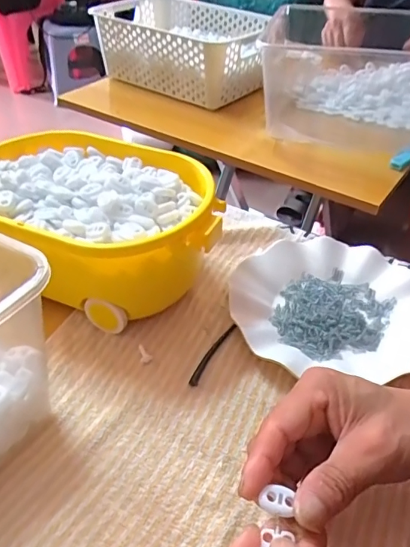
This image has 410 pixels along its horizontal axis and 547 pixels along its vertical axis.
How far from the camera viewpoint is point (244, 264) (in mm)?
460

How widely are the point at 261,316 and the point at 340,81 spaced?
1.899ft

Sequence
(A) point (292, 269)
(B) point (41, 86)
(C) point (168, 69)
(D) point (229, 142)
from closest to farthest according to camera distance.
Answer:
1. (A) point (292, 269)
2. (D) point (229, 142)
3. (C) point (168, 69)
4. (B) point (41, 86)

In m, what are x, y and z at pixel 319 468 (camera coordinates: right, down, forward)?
(0.063, 0.108, 0.253)

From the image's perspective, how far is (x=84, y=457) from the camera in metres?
0.333

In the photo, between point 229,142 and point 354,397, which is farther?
point 229,142

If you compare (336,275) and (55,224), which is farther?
(336,275)

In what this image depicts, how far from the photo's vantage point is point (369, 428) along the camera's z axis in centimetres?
25.7

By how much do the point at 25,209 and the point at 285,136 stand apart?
1.437ft

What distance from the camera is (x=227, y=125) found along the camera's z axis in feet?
2.536

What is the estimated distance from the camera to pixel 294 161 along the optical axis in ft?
2.220

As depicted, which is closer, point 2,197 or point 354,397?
point 354,397

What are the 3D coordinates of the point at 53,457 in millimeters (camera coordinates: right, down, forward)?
(-108, 132, 334)

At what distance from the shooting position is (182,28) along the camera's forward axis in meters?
0.946

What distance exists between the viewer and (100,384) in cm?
38.1

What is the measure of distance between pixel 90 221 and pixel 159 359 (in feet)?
0.429

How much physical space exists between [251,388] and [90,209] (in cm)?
20.2

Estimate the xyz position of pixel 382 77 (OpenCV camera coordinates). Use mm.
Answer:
(313, -345, 827)

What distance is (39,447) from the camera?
340 millimetres

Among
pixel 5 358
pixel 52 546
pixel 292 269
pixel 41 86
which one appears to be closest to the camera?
pixel 52 546

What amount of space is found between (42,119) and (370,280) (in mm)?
1835

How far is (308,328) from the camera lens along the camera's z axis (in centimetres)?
41.4

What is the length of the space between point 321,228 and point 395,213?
0.304 m
